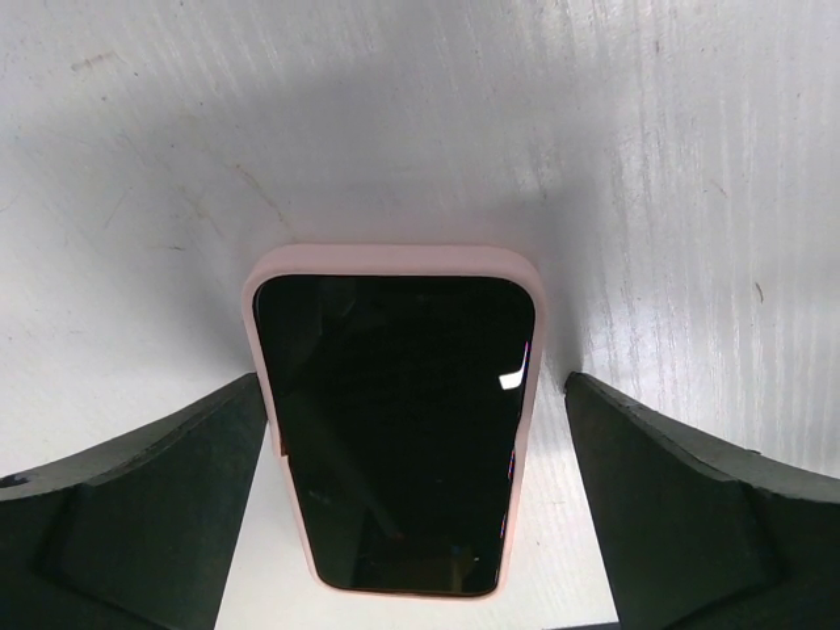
Checking: how far is the phone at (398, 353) from my camera right now? A rough figure will do. 5 in
